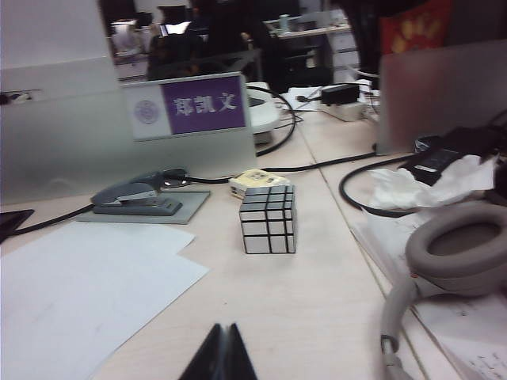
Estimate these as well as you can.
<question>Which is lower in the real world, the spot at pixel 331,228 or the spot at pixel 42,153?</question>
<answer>The spot at pixel 331,228.</answer>
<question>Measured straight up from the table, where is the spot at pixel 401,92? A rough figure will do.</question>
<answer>10 centimeters.</answer>
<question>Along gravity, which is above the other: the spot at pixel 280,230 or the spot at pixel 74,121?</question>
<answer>The spot at pixel 74,121.</answer>
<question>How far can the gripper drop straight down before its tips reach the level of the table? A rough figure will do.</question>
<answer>17 centimeters.</answer>
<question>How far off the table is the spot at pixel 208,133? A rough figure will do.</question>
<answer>8 centimeters.</answer>
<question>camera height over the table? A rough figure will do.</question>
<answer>25 centimeters.</answer>
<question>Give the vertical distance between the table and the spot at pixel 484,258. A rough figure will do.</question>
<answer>5 centimeters.</answer>
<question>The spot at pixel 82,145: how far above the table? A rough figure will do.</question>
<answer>8 centimeters.</answer>
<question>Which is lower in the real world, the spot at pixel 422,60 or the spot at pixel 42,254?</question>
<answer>The spot at pixel 42,254.</answer>
